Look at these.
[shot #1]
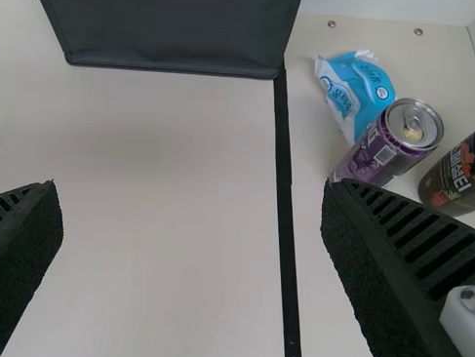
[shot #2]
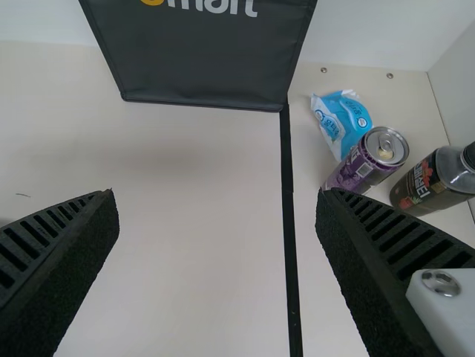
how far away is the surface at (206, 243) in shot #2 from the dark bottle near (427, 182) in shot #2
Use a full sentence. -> Between the dark bottle near (427, 182) in shot #2 and the surface at (206, 243) in shot #2, the distance is 31.6cm.
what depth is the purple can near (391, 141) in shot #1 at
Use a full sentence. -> The camera is separated from the purple can near (391, 141) in shot #1 by 34.5cm.
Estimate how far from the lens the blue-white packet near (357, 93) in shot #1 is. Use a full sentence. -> From the lens, the blue-white packet near (357, 93) in shot #1 is about 47.6cm away.
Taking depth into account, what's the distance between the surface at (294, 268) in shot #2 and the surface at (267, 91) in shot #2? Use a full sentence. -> Taking depth into account, the surface at (294, 268) in shot #2 and the surface at (267, 91) in shot #2 are 28.8cm apart.
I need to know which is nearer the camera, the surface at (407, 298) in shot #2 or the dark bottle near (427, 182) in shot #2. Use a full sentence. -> Looking at the surface at (407, 298) in shot #2 and the dark bottle near (427, 182) in shot #2, the camera sits closer to the surface at (407, 298) in shot #2.
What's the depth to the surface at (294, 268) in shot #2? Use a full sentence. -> The estimated depth of the surface at (294, 268) in shot #2 from the camera is 42.2cm.
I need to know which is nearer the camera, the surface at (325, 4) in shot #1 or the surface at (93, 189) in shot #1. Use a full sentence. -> Of the surface at (325, 4) in shot #1 and the surface at (93, 189) in shot #1, the lower depth value goes to the surface at (93, 189) in shot #1.
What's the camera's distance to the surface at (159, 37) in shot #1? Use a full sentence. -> By my estimate, the surface at (159, 37) in shot #1 is 46.3cm from the camera.
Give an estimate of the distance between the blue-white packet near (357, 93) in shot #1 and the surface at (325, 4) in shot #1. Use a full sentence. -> The actual distance between the blue-white packet near (357, 93) in shot #1 and the surface at (325, 4) in shot #1 is close to 19.3cm.
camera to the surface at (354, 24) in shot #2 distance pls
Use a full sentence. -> The camera sees the surface at (354, 24) in shot #2 at a depth of 52.1cm.
